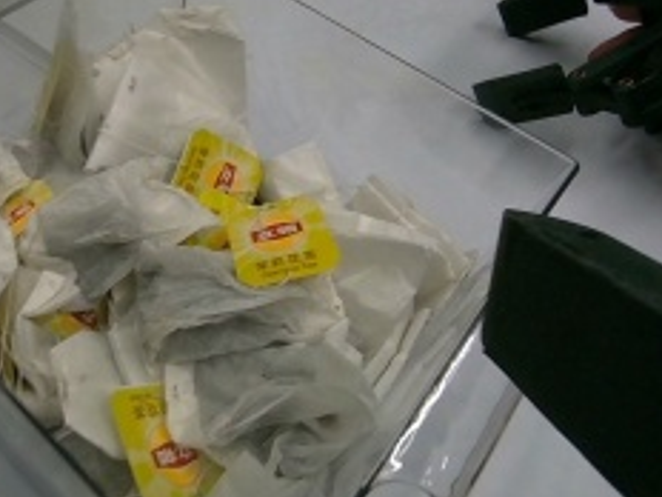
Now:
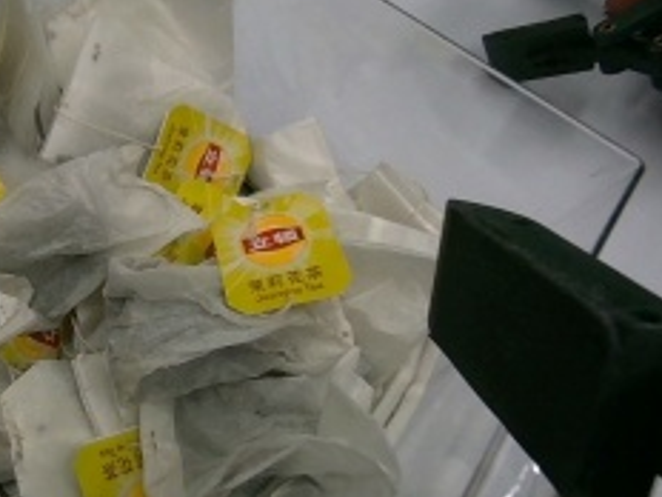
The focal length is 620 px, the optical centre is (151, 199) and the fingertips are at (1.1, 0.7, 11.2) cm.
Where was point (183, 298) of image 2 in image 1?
[201, 273]
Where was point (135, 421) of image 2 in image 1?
[160, 377]
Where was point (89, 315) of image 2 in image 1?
[123, 295]
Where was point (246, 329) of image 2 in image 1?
[253, 298]
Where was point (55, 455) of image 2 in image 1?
[94, 398]
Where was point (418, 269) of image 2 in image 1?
[398, 256]
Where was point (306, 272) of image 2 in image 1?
[303, 255]
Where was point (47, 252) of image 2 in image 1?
[89, 240]
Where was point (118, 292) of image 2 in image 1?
[147, 267]
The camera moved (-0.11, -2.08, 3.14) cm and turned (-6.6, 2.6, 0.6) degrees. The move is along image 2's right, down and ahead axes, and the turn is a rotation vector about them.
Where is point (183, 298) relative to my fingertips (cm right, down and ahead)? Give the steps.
Match in image 1: (201, 273)
Lens distortion: small
With the camera's turn undone = (201, 273) rotated by (6.6, -2.6, -0.6) degrees = (173, 201)
Shift in y = 201 - 298 = -97 px
Pixels from centre = 201 - 199 = 2 px
Depth = (focal length * move down - pixels from centre * move ahead) / shift = (620 * (-2.08) - 2 * 3.14) / (-97) = (-1289.6 - 6.28) / (-97) = -1295.88 / (-97) = 13.4 cm
Right of the camera = (x - centre x) * depth / focal length = (183 - 151) * 13.4 / 620 = 0.7 cm
Down from the camera = (y - centre y) * depth / focal length = (298 - 199) * 13.4 / 620 = 2.1 cm
Offset = (right, down, depth) - fingertips = (0.7, 2.1, 13.4) - (1.1, 0.7, 11.2) = (-0.4, 1.4, 2.2) cm
If I closed now, would that point be between the fingertips? no
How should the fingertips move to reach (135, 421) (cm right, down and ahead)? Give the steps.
Match in image 1: (160, 377)
Lens distortion: small
With the camera's turn undone = (160, 377) rotated by (6.6, -2.6, -0.6) degrees = (133, 302)
Shift in y = 302 - 421 = -119 px
Pixels from centre = 302 - 199 = 103 px
Depth = (focal length * move down - pixels from centre * move ahead) / shift = (620 * (-2.08) - 103 * 3.14) / (-119) = (-1289.6 - 323.42) / (-119) = -1613.02 / (-119) = 13.6 cm
Right of the camera = (x - centre x) * depth / focal length = (135 - 151) * 13.6 / 620 = -0.4 cm
Down from the camera = (y - centre y) * depth / focal length = (421 - 199) * 13.6 / 620 = 4.9 cm
Offset = (right, down, depth) - fingertips = (-0.4, 4.9, 13.6) - (1.1, 0.7, 11.2) = (-1.5, 4.2, 2.4) cm
If I closed now, would that point be between the fingertips? no
